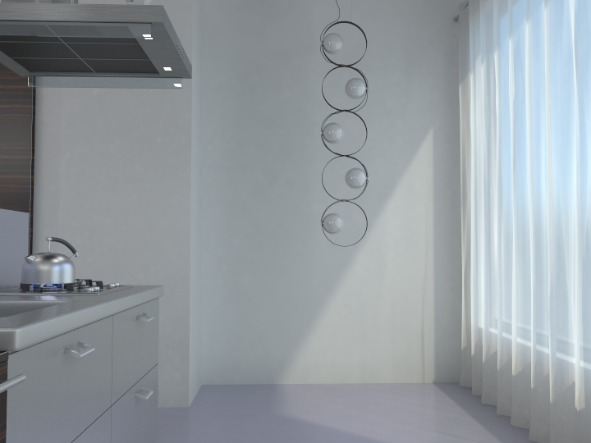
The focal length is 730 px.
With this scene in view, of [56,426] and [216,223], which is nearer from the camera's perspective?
[56,426]

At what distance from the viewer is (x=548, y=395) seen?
4.06 meters

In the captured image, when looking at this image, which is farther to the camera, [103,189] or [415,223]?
[415,223]

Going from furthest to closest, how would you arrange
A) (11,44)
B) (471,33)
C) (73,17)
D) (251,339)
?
(251,339) → (471,33) → (11,44) → (73,17)

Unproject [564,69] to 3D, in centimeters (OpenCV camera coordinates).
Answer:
(142, -81, 380)

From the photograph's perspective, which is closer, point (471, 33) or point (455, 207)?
point (471, 33)

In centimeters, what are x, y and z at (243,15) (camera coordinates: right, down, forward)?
(-44, -173, 614)

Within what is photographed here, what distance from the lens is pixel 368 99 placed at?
6.13 metres

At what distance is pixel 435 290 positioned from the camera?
6075mm

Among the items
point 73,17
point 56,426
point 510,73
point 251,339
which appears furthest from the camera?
point 251,339

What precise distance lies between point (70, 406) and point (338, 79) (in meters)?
4.35

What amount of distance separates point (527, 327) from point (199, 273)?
2.56 m

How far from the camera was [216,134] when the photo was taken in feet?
20.0

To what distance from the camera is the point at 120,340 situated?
3014mm

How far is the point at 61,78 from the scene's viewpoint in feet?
12.9

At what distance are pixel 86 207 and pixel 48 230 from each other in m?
0.31

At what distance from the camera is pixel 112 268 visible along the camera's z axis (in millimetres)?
5172

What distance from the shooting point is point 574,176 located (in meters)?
3.72

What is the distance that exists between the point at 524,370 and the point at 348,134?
2.55m

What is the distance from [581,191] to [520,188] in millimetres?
954

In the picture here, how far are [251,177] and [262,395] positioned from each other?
178 cm

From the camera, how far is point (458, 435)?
4322 mm

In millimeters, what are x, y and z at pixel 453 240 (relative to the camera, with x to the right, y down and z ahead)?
(1331, 162, 6096)
